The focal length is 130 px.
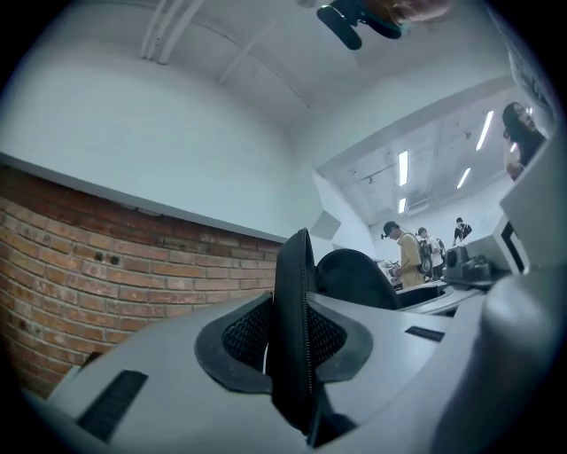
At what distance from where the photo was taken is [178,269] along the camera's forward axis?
0.476m

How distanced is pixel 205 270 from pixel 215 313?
607 mm

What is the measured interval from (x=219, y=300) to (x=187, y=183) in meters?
0.565

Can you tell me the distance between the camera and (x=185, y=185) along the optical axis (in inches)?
20.08

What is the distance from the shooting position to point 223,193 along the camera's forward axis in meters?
0.654

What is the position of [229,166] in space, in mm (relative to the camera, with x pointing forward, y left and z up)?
(743, 323, 369)

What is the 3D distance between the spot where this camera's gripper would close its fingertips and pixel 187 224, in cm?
65.5

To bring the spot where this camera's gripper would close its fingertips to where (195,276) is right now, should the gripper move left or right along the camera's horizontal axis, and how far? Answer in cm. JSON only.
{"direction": "left", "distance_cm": 39.6}

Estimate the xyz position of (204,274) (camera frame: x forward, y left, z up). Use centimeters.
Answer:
(55.3, 36.2, -22.1)

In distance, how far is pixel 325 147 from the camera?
124.2 cm

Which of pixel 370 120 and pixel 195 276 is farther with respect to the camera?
pixel 370 120

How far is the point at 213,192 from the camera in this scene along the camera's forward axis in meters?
0.608

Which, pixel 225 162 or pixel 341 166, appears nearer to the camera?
pixel 225 162

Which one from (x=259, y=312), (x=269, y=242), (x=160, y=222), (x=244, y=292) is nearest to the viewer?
(x=259, y=312)

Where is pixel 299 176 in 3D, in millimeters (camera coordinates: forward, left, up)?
(1257, -165, 489)

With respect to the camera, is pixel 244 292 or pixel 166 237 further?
pixel 244 292

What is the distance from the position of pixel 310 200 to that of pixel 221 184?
27.97 inches

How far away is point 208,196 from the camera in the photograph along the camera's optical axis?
58.5 cm

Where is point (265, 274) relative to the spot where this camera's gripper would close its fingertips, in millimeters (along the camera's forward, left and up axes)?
(708, 114, -248)

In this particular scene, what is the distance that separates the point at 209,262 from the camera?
1.946 feet

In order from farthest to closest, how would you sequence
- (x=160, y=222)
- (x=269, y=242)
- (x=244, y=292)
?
1. (x=269, y=242)
2. (x=244, y=292)
3. (x=160, y=222)

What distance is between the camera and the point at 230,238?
72.5 cm

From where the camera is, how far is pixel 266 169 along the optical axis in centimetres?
102.1

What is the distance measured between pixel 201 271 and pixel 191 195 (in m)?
0.349

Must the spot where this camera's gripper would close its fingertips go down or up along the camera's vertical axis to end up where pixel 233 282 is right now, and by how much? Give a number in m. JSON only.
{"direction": "down", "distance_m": 0.236}

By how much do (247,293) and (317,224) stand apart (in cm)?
70.4

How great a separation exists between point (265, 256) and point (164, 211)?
2.045 ft
